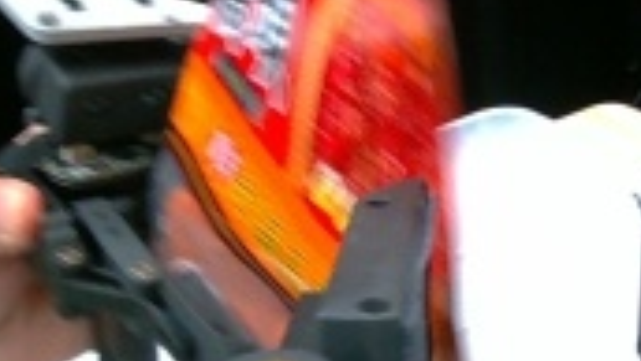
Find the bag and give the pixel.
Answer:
[303, 91]

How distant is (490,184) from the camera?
1.754ft

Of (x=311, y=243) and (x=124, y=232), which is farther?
(x=124, y=232)

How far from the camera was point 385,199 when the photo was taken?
0.329ft

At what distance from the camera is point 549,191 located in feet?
1.648

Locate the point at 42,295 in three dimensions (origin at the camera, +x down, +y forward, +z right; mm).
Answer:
(44, 332, -103)

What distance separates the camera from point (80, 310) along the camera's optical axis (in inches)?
9.57

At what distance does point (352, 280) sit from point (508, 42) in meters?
1.527

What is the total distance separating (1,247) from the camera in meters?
0.263

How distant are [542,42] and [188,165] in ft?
4.780

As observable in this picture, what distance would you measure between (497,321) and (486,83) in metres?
1.197

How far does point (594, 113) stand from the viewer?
0.725 meters

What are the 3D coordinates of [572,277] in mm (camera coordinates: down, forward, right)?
(52, 414, 133)

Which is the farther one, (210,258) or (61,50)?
(61,50)

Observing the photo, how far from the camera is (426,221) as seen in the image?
0.093 metres

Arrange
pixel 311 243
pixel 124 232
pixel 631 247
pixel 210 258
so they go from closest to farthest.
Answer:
pixel 311 243
pixel 210 258
pixel 124 232
pixel 631 247

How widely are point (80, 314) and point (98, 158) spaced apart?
65mm

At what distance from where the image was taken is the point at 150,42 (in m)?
0.292
